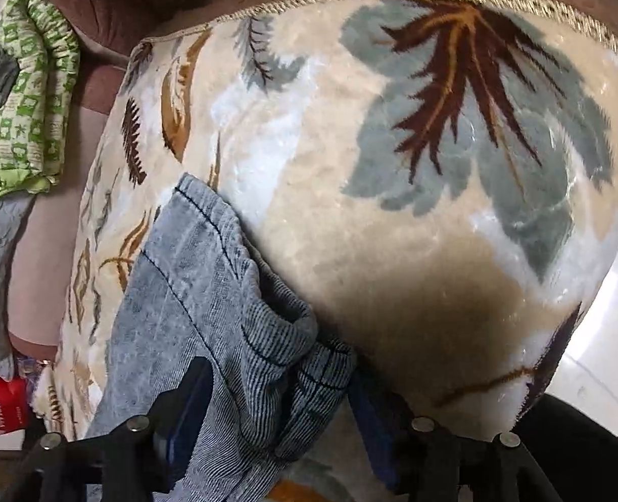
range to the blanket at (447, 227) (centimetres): 10.4
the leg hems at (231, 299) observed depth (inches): 5.7
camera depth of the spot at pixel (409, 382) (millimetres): 105
